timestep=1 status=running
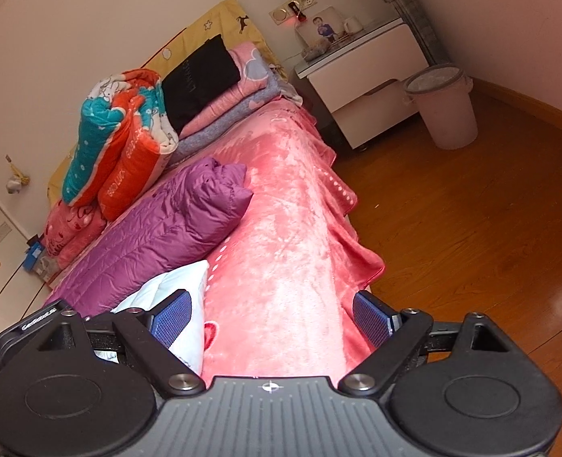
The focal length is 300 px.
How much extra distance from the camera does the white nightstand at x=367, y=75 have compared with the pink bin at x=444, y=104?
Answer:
22.4 centimeters
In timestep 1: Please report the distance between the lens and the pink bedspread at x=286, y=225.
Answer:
39.6 centimeters
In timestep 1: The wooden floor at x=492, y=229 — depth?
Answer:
62.4 centimeters
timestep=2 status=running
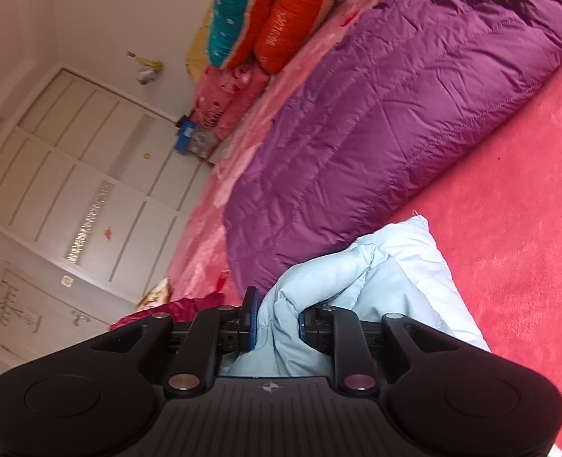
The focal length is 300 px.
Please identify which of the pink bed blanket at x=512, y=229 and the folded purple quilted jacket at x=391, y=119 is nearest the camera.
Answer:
the pink bed blanket
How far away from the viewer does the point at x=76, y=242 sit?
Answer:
203.4 centimeters
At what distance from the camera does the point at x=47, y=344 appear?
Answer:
196.8 centimeters
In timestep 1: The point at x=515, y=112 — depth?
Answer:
82.1 centimeters
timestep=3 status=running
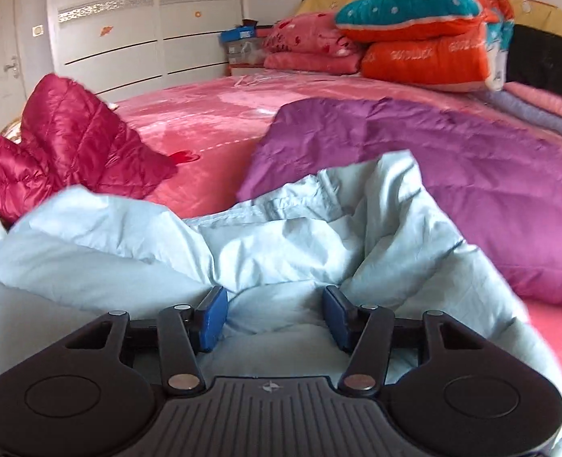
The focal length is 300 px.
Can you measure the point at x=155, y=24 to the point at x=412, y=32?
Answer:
189.4 centimeters
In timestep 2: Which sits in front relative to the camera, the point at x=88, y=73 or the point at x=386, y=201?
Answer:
the point at x=386, y=201
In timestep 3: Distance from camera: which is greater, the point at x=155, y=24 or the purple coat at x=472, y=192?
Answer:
the point at x=155, y=24
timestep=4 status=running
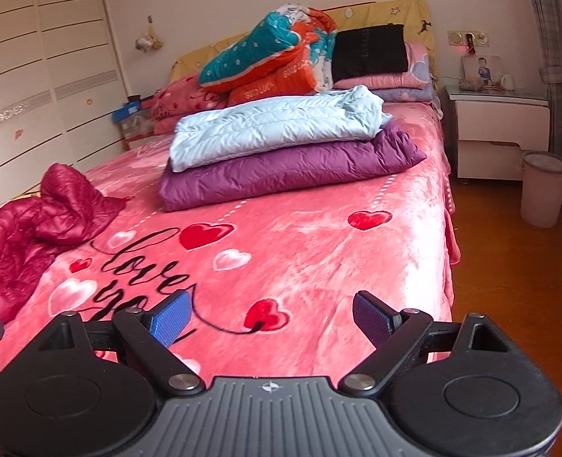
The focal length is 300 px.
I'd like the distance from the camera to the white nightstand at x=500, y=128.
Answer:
101.6 centimeters
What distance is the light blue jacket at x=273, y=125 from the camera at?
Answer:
50.8 centimeters
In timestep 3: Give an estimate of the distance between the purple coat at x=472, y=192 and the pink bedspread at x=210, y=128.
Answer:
48.1 centimeters
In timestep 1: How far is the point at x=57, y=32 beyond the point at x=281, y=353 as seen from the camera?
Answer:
96.0 centimeters
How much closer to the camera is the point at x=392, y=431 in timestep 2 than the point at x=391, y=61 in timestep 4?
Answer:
107.7 centimeters
